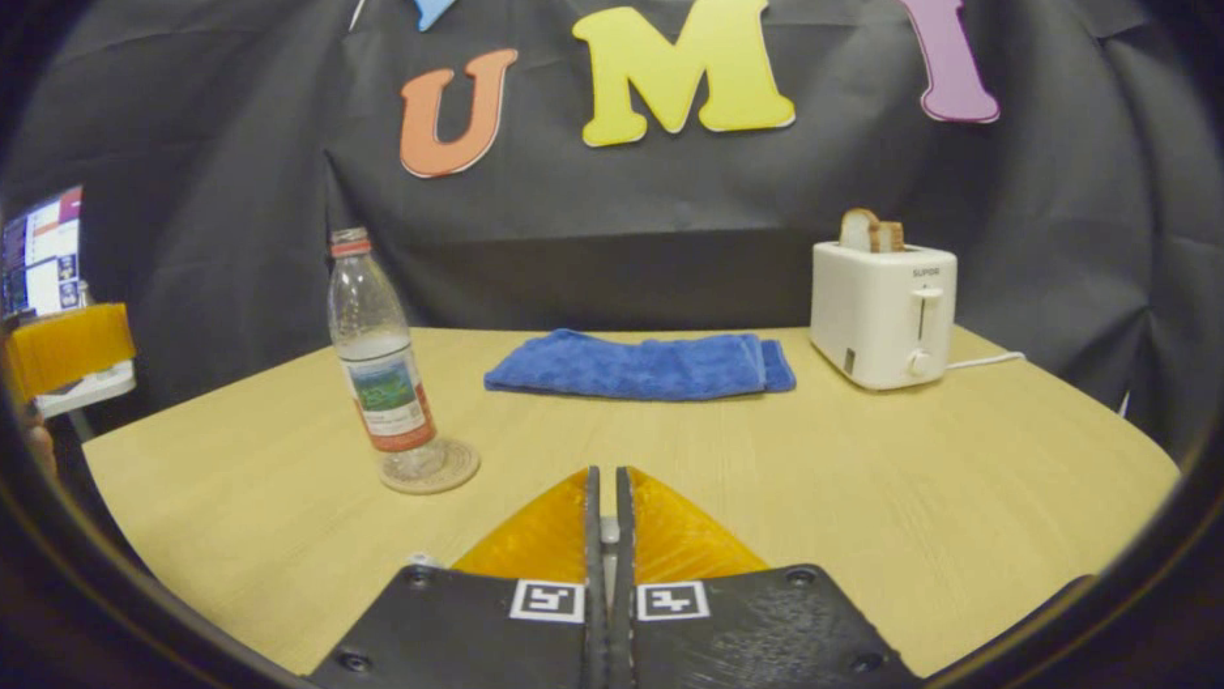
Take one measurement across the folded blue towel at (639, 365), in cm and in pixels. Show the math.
Physical span ≈ 38.0 cm
Opposite edges: (499, 363), (791, 369)
Span in the image = √((791 - 499)² + (369 - 363)²) = 292 px
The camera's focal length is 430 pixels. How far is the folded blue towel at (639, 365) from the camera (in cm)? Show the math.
Depth = focal length · physical span / span in the image = 430 · 38.0 / 292 = 56.0 cm
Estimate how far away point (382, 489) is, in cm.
30.3
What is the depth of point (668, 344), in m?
0.59
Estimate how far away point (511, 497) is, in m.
0.30
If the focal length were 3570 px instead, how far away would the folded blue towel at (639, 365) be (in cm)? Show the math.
Depth = focal length · physical span / span in the image = 3570 · 38.0 / 292 = 464.6 cm
